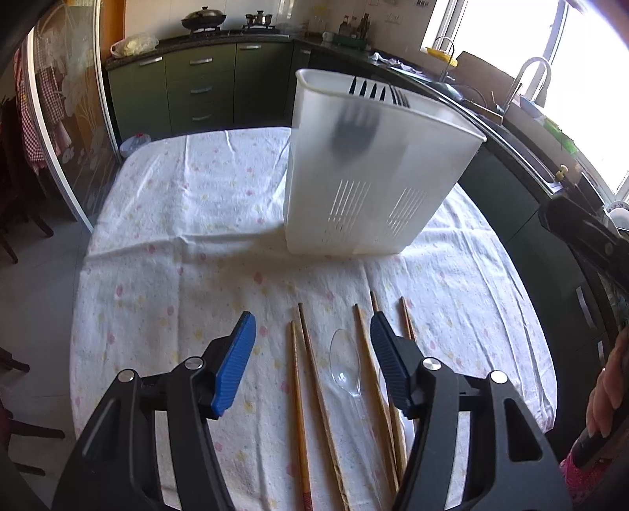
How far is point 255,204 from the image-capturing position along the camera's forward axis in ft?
0.866

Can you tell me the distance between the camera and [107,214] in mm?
221

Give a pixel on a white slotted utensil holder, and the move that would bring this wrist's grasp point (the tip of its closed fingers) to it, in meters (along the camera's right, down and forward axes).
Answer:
(377, 176), offset (0.046, -0.092, 0.029)

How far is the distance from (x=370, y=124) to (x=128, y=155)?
169.3 cm

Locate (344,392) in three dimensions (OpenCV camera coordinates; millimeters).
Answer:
(25, 107, 170)

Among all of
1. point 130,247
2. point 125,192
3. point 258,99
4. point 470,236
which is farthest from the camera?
point 258,99

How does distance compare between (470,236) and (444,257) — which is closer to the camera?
(444,257)

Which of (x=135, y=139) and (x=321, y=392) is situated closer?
(x=321, y=392)

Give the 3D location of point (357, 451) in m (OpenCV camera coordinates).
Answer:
(0.035, 0.152, 0.142)

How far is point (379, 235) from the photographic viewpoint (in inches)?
8.72

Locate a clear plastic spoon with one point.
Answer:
(346, 370)

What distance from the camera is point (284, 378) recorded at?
170 mm

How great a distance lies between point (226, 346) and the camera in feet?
0.284

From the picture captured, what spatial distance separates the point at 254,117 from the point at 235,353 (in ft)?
6.338

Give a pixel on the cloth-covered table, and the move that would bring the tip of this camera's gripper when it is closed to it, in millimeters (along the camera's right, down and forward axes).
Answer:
(176,236), offset (-141, -57, 92)

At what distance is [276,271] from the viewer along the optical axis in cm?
22.2

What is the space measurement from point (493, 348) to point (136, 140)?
1.933 meters

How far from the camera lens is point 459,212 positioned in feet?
1.099

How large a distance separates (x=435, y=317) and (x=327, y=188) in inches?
6.73

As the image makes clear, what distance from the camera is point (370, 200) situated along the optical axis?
181 millimetres
